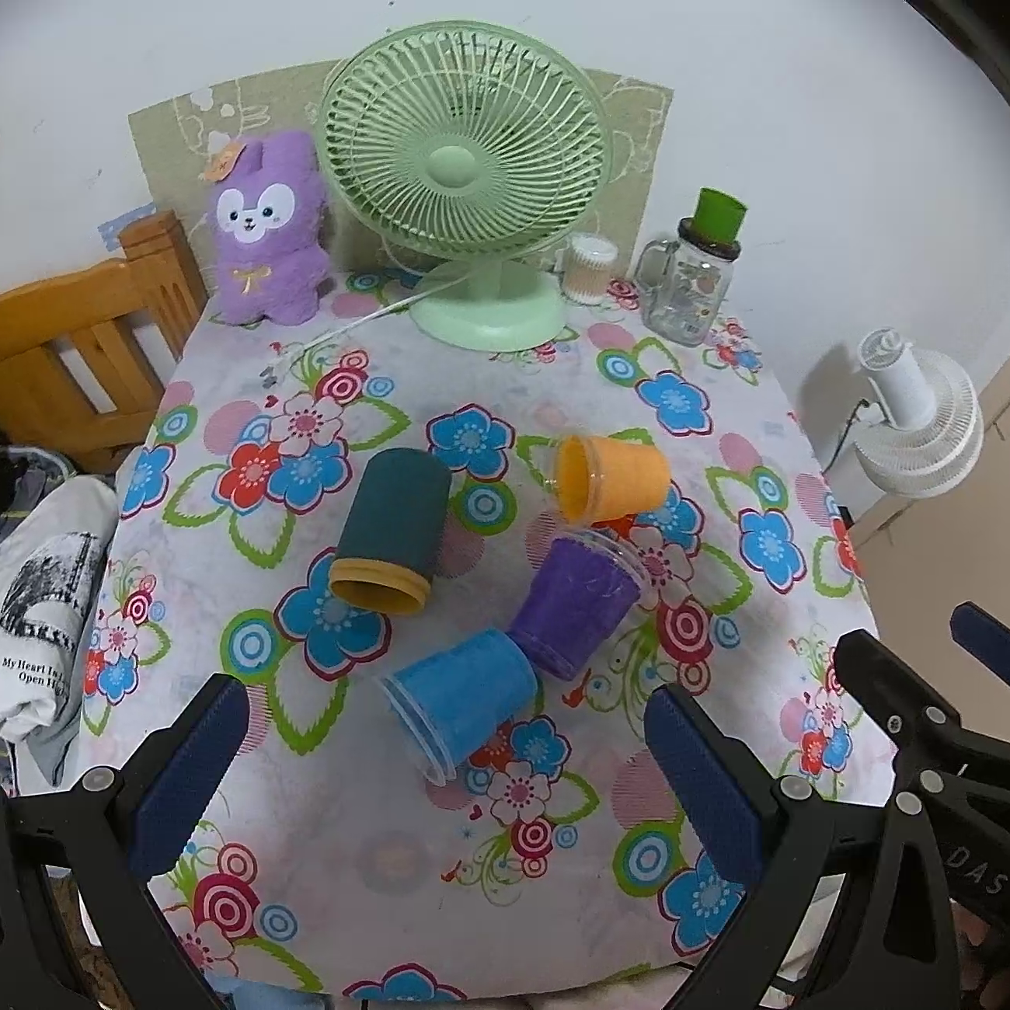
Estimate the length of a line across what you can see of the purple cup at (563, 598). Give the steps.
True span ~ 6.1 cm
Edge pixels: (532, 582), (617, 626)
Apparent span = sqrt((617 - 532)**2 + (626 - 582)**2) = 96 px
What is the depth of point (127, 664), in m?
0.308
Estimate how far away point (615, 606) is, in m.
0.276
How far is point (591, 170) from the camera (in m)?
0.253
